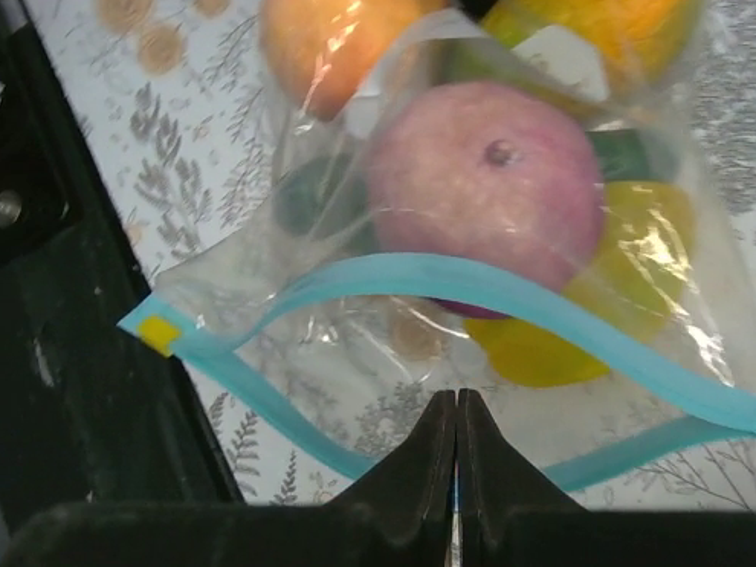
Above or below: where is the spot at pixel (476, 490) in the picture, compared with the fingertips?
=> Below.
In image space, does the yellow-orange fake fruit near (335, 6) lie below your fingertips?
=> No.
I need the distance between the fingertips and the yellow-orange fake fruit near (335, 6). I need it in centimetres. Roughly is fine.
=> 16 centimetres.
